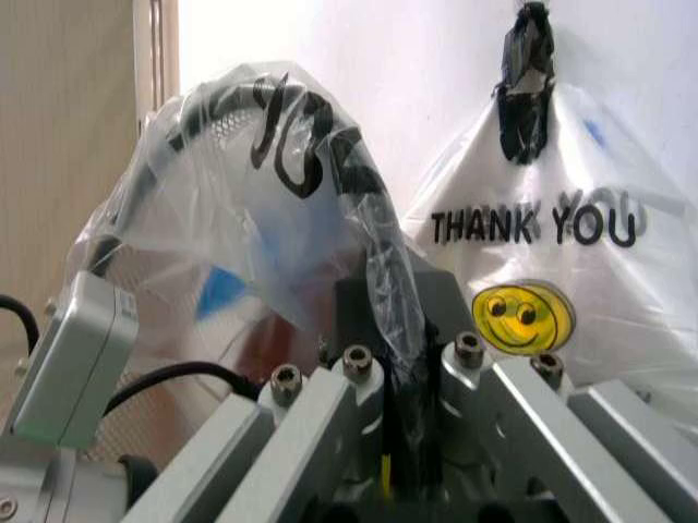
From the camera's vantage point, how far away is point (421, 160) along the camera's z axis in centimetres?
49.5

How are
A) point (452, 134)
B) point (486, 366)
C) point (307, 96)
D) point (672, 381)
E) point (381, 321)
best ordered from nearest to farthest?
point (486, 366)
point (381, 321)
point (307, 96)
point (672, 381)
point (452, 134)

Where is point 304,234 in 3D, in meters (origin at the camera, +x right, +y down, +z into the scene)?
(-0.017, -0.009, 0.145)

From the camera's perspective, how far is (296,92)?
13.0 centimetres

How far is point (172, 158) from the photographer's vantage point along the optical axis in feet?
0.52

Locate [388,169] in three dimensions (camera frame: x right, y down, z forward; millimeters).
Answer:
(63, -106, 529)

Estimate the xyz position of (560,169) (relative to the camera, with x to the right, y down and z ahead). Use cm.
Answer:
(22.6, -7.5, 37.2)

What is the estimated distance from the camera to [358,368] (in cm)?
9.3

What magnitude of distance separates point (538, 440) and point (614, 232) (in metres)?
0.34

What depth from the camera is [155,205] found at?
0.561ft

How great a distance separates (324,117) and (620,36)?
1.280 ft

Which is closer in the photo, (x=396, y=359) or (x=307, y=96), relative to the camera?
(x=396, y=359)

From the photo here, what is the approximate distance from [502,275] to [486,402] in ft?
1.24

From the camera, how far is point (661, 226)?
1.087ft

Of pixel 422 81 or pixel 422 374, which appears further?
pixel 422 81

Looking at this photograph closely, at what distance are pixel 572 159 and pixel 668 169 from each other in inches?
3.26

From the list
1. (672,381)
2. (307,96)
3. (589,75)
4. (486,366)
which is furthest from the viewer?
(589,75)

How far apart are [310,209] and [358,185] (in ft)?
0.10

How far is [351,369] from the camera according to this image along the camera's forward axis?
0.307ft

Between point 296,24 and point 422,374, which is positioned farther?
point 296,24

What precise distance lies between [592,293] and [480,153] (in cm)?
16.8

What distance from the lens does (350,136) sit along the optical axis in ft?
0.40

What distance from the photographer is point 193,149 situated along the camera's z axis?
0.15 m
